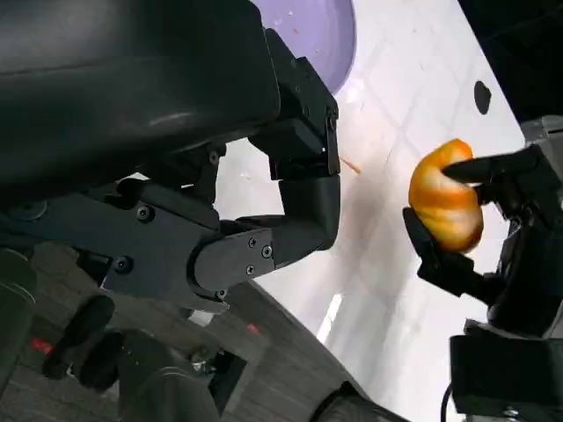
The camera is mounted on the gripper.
Could you estimate how far the gripped bread at (444, 207) is from the camera? No need to be exact. Tell me briefly. Estimated at 263 millimeters.
closer to camera: point (509, 274) or point (537, 375)? Tell me briefly. Going with point (537, 375).
How far apart, point to point, are point (537, 375) and the gripped bread at (444, 207)? No need to be exact. Tell me briefly. Close to 121 millimeters.
Point (536, 288) closer than 100 millimeters to the lens? No
Tell me if point (459, 352) is beyond 100 millimeters from the camera. Yes
